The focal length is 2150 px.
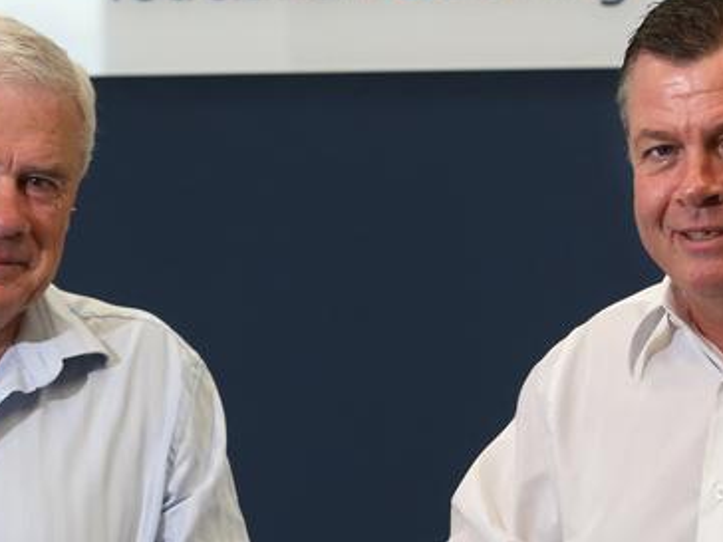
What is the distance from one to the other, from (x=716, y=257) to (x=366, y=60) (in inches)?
77.5

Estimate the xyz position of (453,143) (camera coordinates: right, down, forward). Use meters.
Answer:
(0.18, -0.25, 4.29)

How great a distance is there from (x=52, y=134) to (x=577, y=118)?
1934 millimetres

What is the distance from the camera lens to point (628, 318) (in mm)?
2580

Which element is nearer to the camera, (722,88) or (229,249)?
(722,88)

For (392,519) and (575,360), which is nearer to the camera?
(575,360)

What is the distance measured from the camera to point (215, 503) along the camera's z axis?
8.58 feet

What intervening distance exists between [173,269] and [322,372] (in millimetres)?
364

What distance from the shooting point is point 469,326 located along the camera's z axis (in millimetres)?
4300

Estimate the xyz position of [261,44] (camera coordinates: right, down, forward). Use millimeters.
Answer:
(-198, -448, 4252)

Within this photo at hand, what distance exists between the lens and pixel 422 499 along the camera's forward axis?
4.27 metres

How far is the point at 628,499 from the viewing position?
2442 millimetres

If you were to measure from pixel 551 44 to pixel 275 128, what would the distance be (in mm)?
570

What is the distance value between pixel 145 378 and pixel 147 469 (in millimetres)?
123

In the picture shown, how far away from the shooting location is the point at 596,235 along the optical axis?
429 cm

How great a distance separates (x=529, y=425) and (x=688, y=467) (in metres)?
0.26

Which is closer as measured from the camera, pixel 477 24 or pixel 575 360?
pixel 575 360

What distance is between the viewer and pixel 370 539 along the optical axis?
168 inches

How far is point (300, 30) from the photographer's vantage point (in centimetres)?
425

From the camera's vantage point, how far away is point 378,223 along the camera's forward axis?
4.30m

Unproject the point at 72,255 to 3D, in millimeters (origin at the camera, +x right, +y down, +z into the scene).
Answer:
(-579, -32, 4294)
